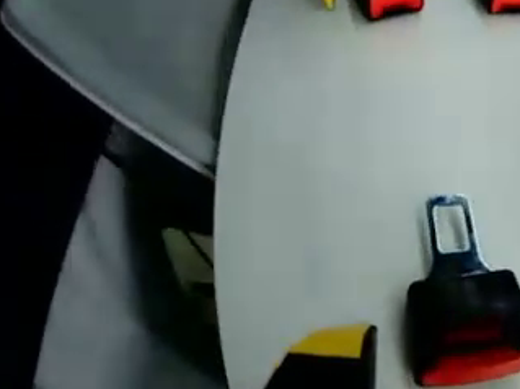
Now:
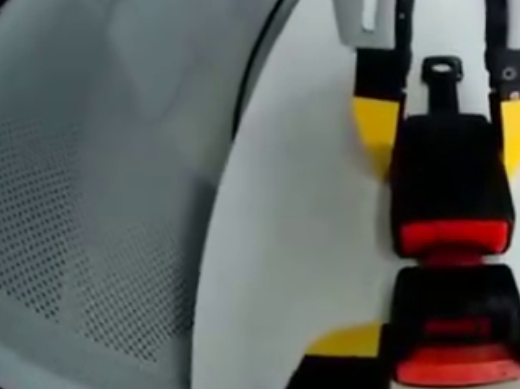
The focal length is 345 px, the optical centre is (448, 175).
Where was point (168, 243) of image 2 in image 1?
[206, 59]
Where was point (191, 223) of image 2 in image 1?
[220, 53]
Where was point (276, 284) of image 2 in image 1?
[286, 53]
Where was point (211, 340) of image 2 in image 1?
[240, 91]
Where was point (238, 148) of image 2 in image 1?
[252, 10]
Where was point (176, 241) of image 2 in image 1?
[211, 60]
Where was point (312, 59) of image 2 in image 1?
out of view
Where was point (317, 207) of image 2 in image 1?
[309, 21]
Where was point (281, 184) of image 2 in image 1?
[285, 17]
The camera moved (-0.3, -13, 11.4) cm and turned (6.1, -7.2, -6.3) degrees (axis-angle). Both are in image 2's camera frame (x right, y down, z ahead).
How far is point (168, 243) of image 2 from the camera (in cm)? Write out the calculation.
Match in image 1: (206, 59)
Lens distortion: too large to triangulate
Estimated depth: about 14.5 cm
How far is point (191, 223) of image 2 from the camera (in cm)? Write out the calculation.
Match in image 1: (220, 53)
Lens distortion: too large to triangulate
Estimated depth: about 16.5 cm
